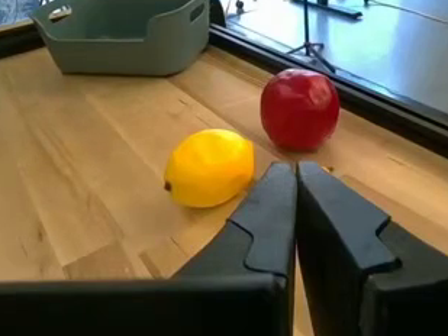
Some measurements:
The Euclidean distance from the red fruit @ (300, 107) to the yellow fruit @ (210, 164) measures 9.0 centimetres.
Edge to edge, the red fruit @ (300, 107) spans 6.2 centimetres.
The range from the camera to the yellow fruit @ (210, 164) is 31.8 centimetres.
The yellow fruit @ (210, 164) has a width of 5.9 centimetres.
